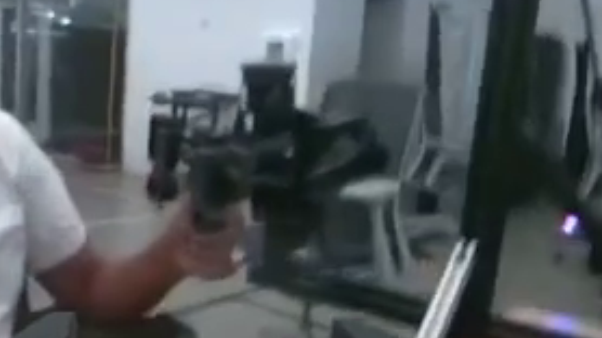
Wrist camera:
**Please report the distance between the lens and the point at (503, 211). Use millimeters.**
Its depth is about 804 millimeters.

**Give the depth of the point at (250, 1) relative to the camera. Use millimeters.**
Looks like 4923 millimeters.

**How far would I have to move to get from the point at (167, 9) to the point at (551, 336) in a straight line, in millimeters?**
Close to 4506 millimeters.

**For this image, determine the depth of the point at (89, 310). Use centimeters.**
It's 89.4 centimeters away.

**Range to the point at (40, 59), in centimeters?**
That's 490.8 centimeters.

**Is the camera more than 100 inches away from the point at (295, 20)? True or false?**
True.

